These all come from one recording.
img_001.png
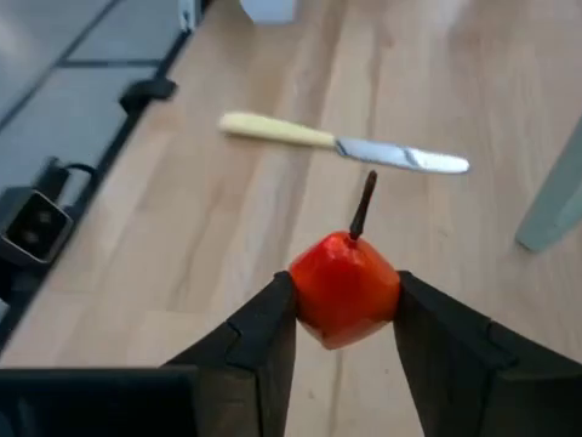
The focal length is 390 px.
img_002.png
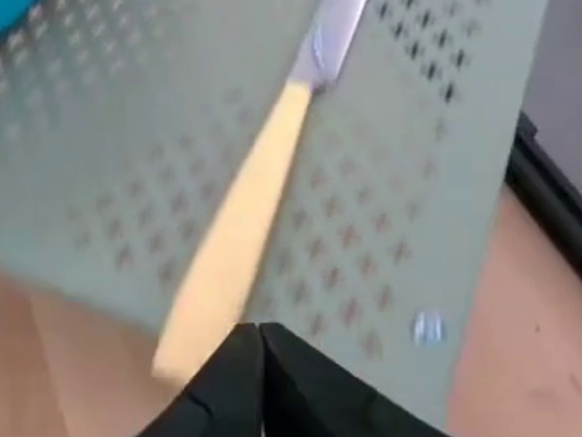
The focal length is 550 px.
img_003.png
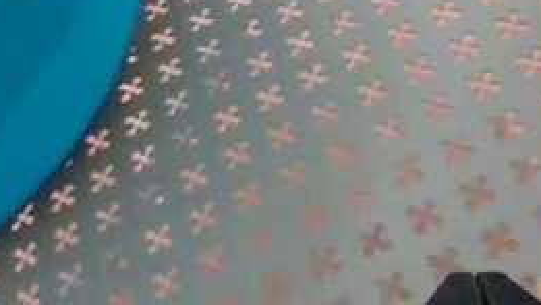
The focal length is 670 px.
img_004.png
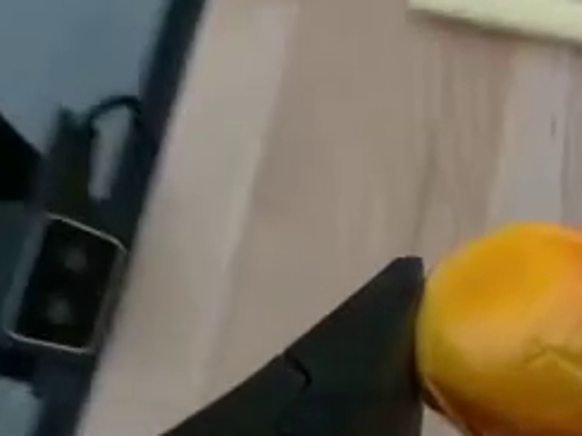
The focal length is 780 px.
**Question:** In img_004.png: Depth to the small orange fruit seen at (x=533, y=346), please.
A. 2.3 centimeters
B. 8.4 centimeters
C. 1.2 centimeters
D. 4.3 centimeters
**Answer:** B.

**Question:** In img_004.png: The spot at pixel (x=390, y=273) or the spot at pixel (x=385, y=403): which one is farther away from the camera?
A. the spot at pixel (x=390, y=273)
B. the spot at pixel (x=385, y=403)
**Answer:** A.

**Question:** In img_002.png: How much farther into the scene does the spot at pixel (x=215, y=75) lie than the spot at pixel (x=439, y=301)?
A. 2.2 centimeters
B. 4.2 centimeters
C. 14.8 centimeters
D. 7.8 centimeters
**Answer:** B.

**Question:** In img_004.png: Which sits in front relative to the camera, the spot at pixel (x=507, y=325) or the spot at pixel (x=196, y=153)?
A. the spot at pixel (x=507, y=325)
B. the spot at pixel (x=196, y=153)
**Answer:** A.

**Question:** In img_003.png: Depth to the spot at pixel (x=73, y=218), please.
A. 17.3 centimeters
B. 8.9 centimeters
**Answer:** A.

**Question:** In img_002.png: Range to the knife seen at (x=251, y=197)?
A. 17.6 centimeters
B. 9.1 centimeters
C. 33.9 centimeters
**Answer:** A.

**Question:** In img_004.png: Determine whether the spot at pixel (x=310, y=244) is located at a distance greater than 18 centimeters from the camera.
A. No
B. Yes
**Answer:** B.

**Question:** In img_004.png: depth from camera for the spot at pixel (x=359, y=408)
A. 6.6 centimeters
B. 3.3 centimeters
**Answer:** A.

